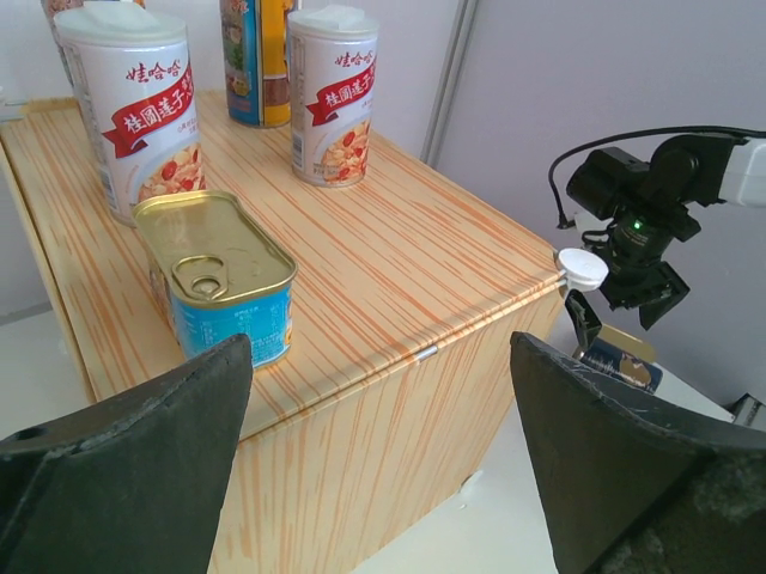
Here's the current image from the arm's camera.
Must the jaws be moved left so they line up with the tin at (222,278)? (yes/no)
Yes
Tell me the along-axis distance from the gripper's tips to the white-red can at (126,50). Answer in centimetres.
About 17.2 centimetres
Along the viewing direction, how far away is the tin at (222,278) in centimetres?
About 20.1 centimetres
distance left right from fingers to the white-red can at (126,50) in centimetres?
13.5 centimetres left
